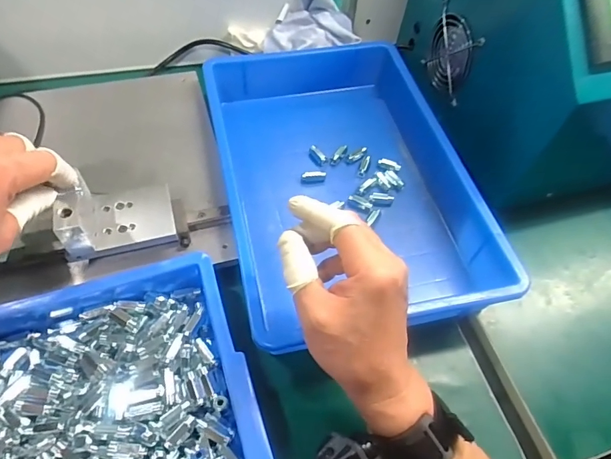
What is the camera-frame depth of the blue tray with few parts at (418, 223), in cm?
48.0
